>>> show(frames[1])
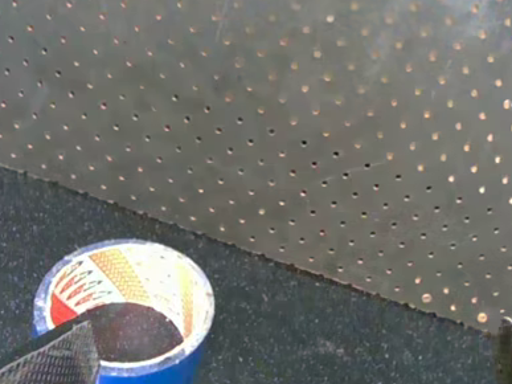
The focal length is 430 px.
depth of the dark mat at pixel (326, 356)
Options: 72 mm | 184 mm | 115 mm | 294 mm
294 mm
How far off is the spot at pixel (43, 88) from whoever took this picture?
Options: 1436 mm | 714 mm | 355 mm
355 mm
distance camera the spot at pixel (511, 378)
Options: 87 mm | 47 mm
87 mm
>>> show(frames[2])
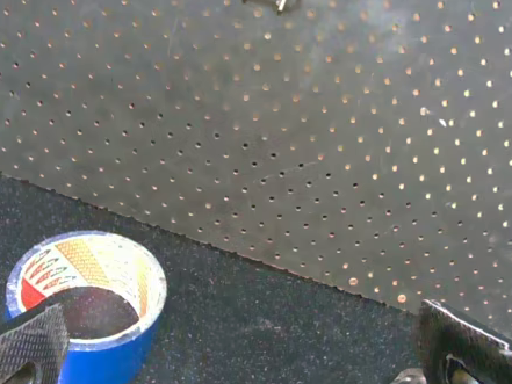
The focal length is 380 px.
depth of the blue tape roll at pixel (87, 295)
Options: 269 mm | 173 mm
269 mm
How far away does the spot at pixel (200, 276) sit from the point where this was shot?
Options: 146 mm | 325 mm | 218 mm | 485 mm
325 mm
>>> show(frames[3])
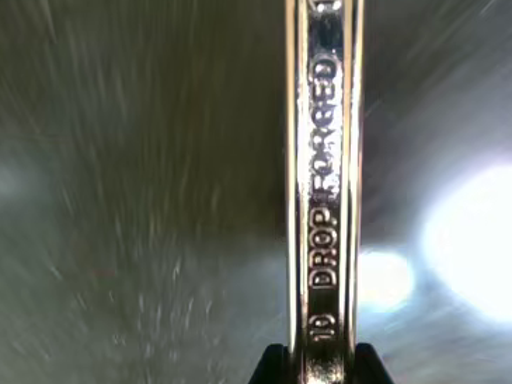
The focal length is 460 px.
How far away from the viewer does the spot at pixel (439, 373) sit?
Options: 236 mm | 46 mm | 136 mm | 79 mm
136 mm
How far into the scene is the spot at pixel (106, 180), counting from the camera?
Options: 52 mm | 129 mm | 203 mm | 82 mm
129 mm
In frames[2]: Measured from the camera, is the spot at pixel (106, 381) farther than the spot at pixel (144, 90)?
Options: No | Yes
No
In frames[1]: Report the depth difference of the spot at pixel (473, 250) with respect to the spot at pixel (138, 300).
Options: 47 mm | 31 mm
47 mm
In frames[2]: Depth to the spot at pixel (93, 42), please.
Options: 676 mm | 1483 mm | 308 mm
308 mm
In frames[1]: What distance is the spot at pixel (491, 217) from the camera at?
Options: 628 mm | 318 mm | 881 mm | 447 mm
318 mm
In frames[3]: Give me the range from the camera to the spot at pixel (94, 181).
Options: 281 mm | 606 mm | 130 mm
130 mm
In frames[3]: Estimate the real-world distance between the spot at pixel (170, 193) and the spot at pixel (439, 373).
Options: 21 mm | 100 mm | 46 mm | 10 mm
100 mm
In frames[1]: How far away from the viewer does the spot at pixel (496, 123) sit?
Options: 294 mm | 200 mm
294 mm
